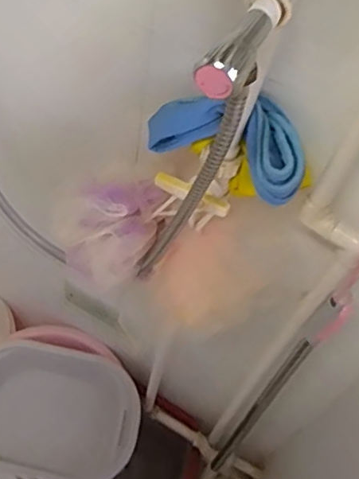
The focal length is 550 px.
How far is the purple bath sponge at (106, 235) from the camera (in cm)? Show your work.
Endpoints: (109, 181), (109, 290)
Real size ≈ 12.2 cm
Size in pixels = 290 − 181 = 109 px
Distance = focal length × real size / size in pixels = 550 × 12.2 / 109 = 61.6 cm
